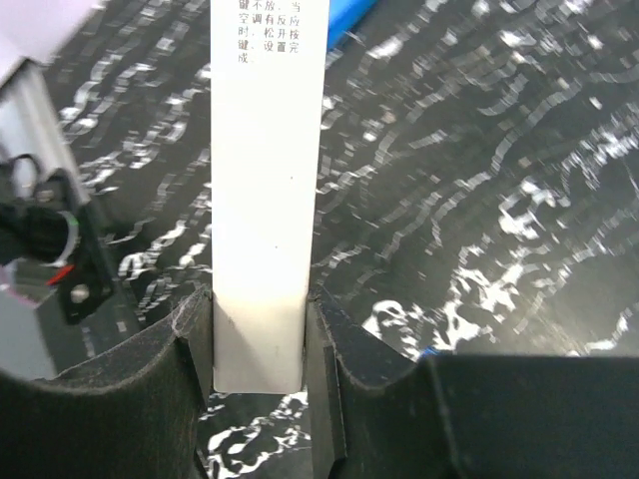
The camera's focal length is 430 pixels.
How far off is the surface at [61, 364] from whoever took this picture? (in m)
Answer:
0.444 m
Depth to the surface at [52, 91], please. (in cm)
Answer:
56.7 cm
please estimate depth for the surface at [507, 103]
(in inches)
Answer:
13.6 in
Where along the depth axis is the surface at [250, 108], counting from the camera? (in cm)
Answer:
11.0 cm
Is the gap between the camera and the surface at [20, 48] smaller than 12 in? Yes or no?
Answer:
No
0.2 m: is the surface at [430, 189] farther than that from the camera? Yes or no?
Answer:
Yes
